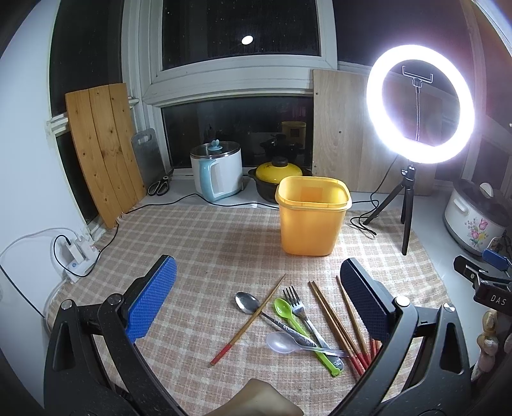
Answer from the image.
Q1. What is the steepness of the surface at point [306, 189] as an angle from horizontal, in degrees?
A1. 84°

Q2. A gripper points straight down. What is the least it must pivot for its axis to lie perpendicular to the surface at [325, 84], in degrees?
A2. 83°

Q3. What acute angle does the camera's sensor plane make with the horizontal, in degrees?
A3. 57°

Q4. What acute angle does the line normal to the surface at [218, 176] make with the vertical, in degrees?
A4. 90°

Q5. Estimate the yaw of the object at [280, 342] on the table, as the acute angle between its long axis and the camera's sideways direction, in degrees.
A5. 25°

